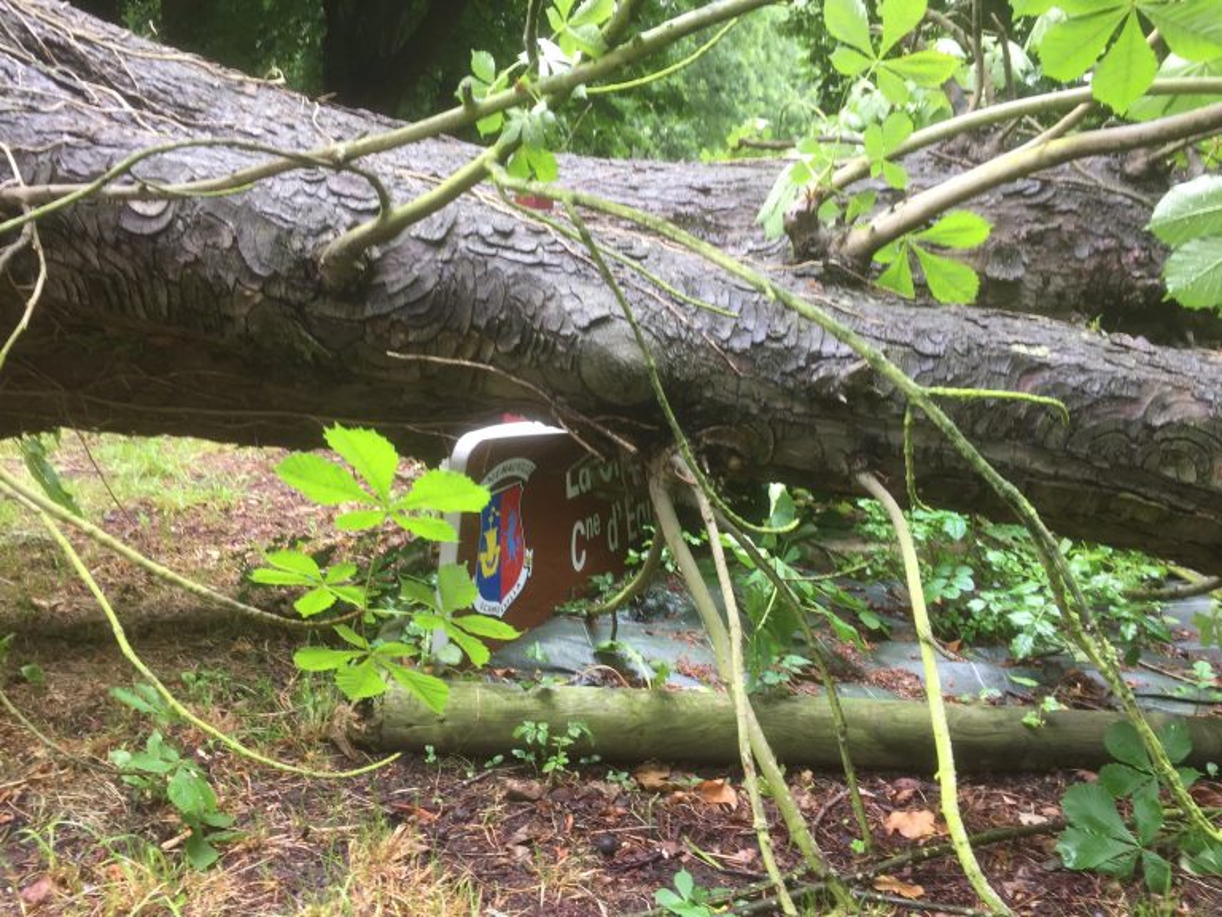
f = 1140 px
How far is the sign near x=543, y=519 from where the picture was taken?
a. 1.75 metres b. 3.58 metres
a. 1.75 metres
